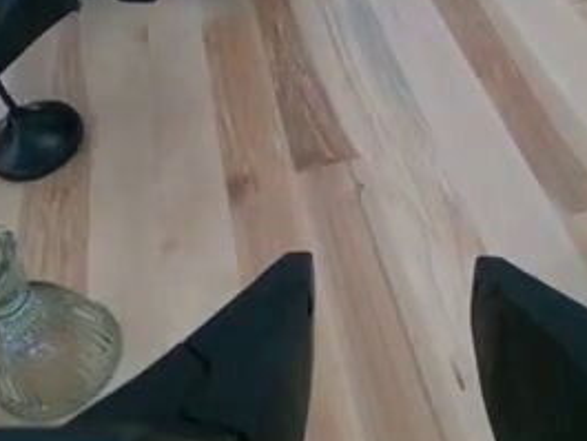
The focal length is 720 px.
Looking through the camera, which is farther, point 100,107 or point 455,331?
point 100,107

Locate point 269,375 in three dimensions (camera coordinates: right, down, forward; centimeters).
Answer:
(-0.2, 1.5, 7.1)

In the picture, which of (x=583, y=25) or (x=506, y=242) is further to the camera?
(x=583, y=25)

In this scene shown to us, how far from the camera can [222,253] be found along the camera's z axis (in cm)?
41.6

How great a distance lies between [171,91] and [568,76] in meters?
0.273

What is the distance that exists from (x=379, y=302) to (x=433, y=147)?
0.114 meters

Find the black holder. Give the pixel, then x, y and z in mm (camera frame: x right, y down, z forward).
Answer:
(32, 122), at (-178, -67, 499)

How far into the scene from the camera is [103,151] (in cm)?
49.2

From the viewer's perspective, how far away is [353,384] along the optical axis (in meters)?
0.349

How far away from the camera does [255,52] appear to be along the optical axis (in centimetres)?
53.4

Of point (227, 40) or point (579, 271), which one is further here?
point (227, 40)

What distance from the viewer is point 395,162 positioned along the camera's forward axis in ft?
1.427

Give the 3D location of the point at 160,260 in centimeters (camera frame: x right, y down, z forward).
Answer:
(-7.5, 2.2, 42.1)

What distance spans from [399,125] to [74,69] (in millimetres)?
267

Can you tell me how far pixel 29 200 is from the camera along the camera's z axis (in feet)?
1.555

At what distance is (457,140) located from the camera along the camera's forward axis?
0.436m

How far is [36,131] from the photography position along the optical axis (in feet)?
1.623

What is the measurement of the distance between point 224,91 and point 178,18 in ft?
0.372
